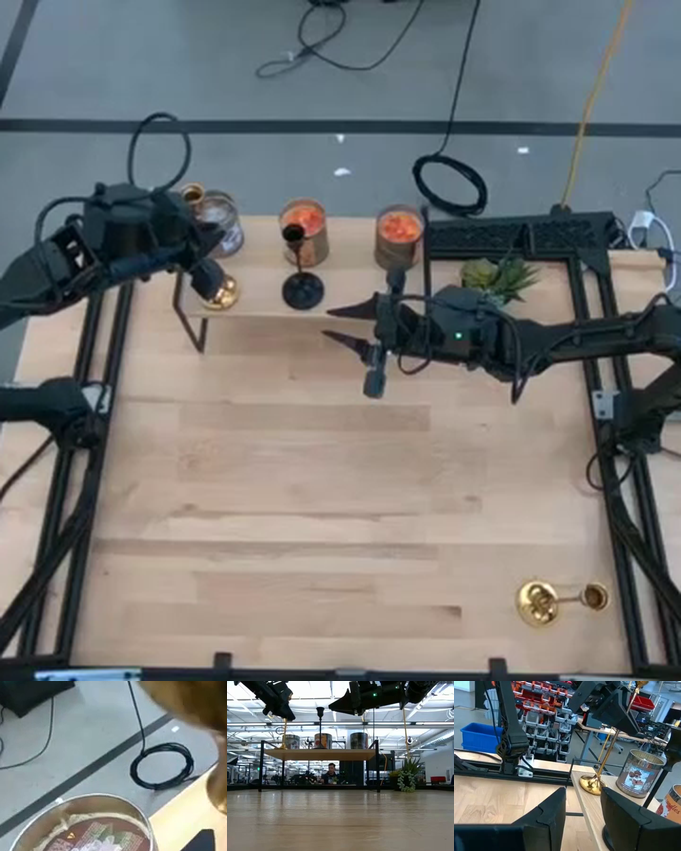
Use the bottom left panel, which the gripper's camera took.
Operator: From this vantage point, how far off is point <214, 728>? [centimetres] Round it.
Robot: 6cm
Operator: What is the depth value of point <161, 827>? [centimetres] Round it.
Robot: 28cm
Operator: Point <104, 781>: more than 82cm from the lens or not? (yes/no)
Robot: Yes
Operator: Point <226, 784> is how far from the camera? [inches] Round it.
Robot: 3in
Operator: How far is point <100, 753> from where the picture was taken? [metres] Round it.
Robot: 1.96m
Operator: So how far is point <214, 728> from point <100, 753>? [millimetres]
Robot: 1903mm
